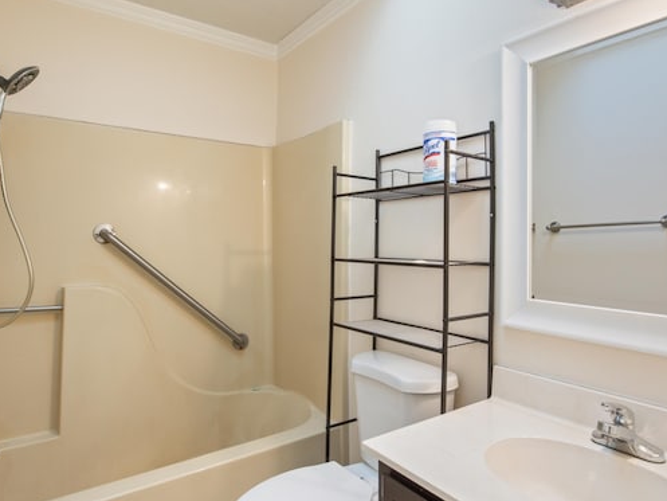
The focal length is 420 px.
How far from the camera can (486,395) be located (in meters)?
1.24

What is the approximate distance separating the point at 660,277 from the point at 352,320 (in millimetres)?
1104

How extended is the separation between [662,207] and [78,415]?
7.26 feet

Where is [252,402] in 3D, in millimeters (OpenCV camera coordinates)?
(-433, 814, 2251)

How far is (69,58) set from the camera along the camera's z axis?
6.15ft

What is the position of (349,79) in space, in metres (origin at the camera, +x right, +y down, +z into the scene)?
(0.07, -0.75, 1.85)

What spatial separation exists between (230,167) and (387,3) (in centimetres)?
114

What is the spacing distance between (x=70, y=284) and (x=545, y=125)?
197cm

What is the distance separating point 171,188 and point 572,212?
1800 millimetres

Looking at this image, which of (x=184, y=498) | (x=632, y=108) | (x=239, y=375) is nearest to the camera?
(x=632, y=108)

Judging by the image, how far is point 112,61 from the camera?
1.97 meters

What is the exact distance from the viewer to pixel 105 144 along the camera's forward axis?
1961mm

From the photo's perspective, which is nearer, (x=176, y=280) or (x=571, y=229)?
(x=571, y=229)

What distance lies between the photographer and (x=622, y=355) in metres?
0.96

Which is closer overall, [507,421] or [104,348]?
[507,421]

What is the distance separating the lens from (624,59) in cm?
99

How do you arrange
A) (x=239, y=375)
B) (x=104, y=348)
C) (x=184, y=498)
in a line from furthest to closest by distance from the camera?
1. (x=239, y=375)
2. (x=104, y=348)
3. (x=184, y=498)

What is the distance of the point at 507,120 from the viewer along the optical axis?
46.4 inches

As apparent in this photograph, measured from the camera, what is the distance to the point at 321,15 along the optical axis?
2.00m

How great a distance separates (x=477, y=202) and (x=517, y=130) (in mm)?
228

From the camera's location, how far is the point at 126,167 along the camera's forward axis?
2.02 meters

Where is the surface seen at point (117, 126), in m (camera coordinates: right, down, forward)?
(-1.02, -0.58, 1.99)
